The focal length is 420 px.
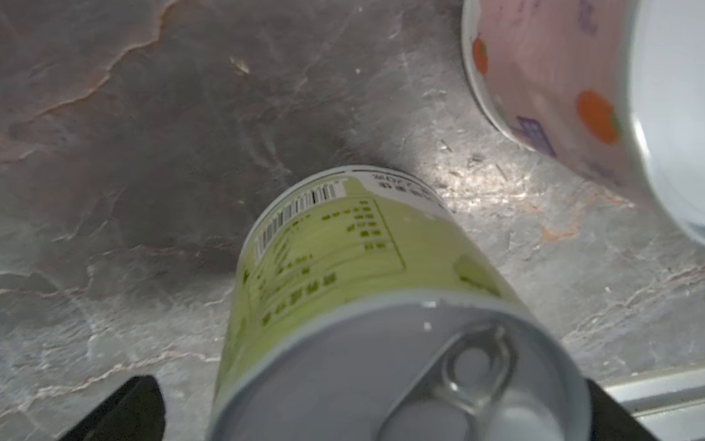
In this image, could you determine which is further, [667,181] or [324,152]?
[324,152]

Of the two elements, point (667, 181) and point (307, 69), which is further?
point (307, 69)

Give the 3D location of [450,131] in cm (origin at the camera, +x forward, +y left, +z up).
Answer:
(12.3, -3.0, 2.6)

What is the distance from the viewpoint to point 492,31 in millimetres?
97

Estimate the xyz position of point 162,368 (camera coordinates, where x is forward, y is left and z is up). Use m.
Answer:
(0.141, 0.060, -0.043)

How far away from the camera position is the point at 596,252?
0.150 m

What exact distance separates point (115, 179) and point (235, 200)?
0.105 feet

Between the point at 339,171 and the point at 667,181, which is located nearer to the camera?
the point at 667,181

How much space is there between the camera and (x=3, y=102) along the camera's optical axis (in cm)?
10.2

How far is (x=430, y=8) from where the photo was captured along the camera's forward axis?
10.8 cm

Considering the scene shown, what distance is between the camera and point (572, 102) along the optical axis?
0.075 metres

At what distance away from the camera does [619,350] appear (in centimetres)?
17.1

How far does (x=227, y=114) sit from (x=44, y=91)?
45 mm

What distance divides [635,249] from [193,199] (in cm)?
15.2

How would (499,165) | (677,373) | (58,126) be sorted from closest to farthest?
(58,126) < (499,165) < (677,373)

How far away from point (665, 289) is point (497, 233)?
7.7cm

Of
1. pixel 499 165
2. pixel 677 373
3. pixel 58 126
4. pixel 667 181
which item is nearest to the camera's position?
pixel 667 181

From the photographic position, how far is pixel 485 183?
13.3cm

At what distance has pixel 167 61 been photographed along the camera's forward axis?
0.341 ft

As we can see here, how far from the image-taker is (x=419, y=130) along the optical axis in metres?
0.122

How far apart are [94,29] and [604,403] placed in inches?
5.41

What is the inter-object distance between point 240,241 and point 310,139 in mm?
36

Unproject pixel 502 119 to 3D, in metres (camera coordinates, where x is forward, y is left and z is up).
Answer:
(0.113, -0.041, 0.026)
